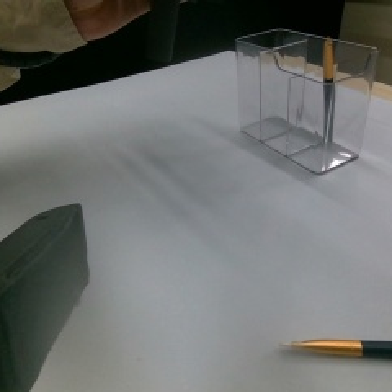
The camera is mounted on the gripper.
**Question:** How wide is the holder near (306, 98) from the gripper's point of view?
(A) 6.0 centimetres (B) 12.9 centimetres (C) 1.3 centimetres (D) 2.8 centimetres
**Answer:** B

